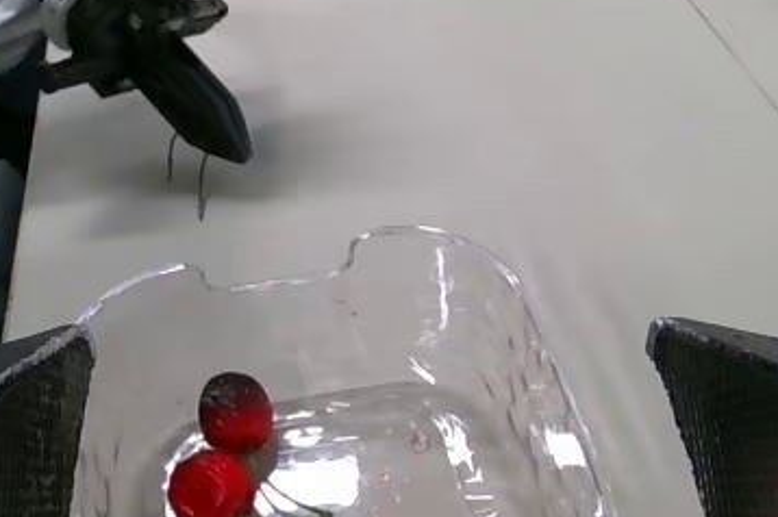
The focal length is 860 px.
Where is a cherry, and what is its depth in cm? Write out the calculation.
Position in the image: (237, 411)
Edges: (235, 372), (235, 452)
Size in the image = 452 - 372 = 80 px
True size ≈ 3.0 cm
Depth = focal length · true size / size in the image = 860 · 3.0 / 80 = 32.2 cm
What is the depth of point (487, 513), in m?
0.301
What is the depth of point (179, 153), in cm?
44.6
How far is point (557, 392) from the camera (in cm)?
31.1
